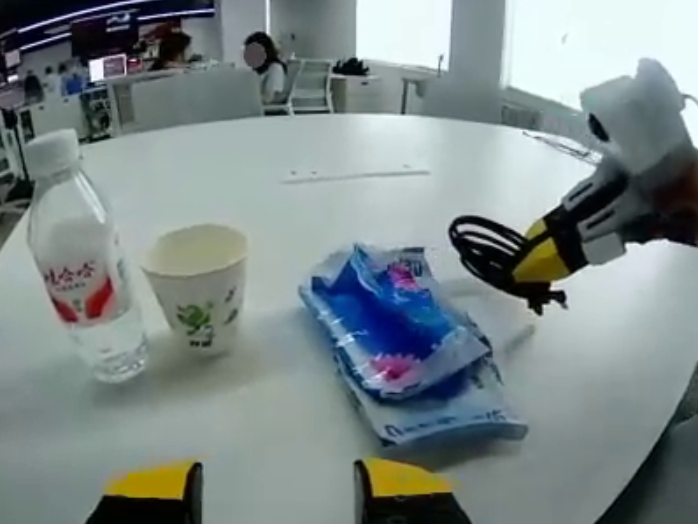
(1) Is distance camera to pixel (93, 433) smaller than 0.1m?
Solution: no
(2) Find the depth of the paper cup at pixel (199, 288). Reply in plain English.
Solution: 0.215m.
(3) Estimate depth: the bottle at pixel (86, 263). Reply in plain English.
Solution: Somewhere near 0.169m.
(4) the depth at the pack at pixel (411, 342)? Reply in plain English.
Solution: Looks like 0.252m.
